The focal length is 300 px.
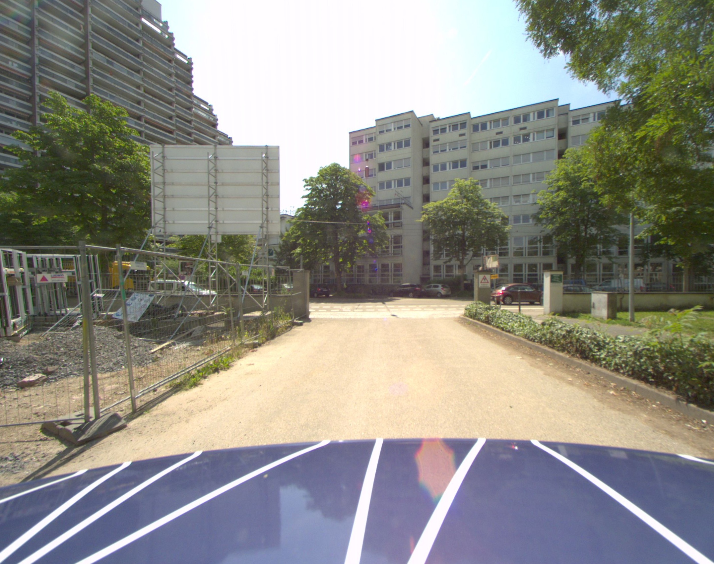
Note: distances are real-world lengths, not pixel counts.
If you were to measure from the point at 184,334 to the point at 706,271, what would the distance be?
55205mm

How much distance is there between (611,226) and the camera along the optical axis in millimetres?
31263

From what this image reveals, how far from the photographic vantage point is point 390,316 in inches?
584

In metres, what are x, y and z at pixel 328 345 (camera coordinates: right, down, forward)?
(-0.69, 1.67, 7.90)

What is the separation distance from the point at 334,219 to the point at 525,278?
2778 cm

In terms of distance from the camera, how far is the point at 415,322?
12323mm

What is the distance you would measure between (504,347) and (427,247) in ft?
131

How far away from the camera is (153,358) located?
7.25m

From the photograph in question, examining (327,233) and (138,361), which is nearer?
(138,361)

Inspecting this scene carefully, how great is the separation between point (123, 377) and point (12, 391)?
2.64 meters

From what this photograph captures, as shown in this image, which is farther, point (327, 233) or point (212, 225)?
point (327, 233)

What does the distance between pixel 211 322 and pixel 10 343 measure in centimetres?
469

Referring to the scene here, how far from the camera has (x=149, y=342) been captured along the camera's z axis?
9.00m

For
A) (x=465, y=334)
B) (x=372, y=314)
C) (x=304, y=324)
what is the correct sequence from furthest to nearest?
(x=372, y=314) → (x=304, y=324) → (x=465, y=334)

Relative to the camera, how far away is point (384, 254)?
40274 mm

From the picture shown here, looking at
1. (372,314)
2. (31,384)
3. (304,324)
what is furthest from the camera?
(372,314)

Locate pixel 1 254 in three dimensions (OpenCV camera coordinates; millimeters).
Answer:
(-9254, -718, 8720)

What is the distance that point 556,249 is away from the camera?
37853 mm

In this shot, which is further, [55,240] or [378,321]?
[55,240]

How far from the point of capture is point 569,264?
4030 centimetres

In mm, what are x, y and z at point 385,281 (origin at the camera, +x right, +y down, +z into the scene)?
(4100, -76, 41359)

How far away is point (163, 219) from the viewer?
1244 cm

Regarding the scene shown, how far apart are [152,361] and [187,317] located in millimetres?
3902
